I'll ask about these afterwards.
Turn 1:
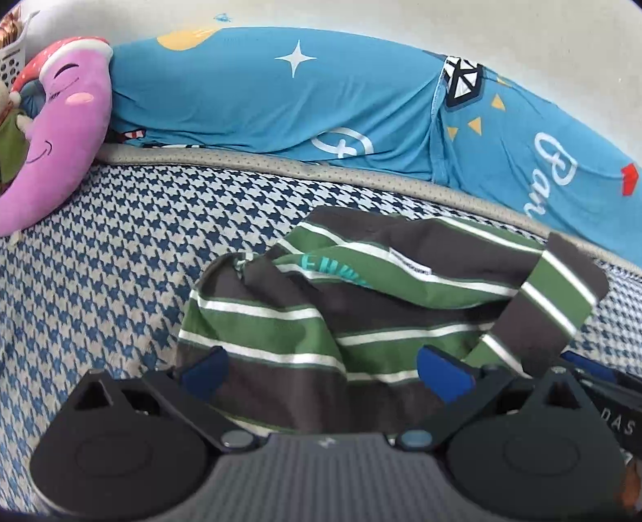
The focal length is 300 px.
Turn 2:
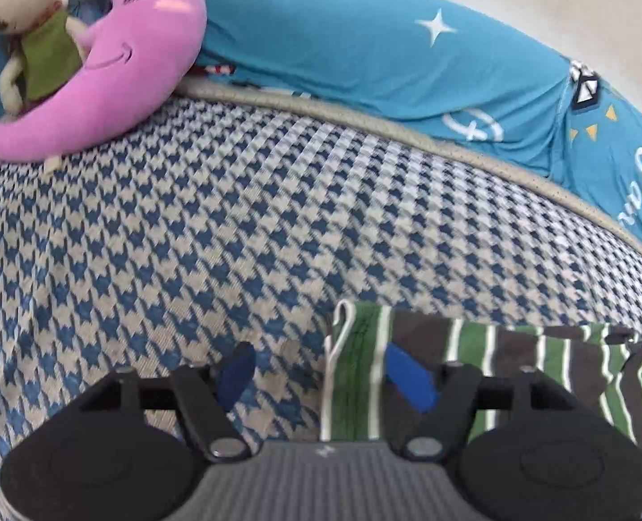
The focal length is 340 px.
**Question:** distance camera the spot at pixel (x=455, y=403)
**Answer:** It's roughly 6.8 centimetres from the lens.

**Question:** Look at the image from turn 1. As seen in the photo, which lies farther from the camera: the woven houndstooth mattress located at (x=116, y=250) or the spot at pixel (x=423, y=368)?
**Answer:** The woven houndstooth mattress located at (x=116, y=250) is farther.

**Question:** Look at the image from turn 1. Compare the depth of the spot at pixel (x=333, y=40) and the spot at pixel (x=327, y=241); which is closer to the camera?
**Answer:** It's the spot at pixel (x=327, y=241).

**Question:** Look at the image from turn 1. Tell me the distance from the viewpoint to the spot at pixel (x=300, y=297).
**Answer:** It's 20.3 centimetres away.

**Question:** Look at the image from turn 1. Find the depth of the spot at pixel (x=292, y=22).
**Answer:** 34.3 centimetres or so.

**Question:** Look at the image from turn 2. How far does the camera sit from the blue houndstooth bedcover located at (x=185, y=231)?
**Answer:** Maybe 22.6 centimetres.

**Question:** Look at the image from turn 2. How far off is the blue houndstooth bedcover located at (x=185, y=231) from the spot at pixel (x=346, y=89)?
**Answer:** Estimated: 25.9 centimetres.

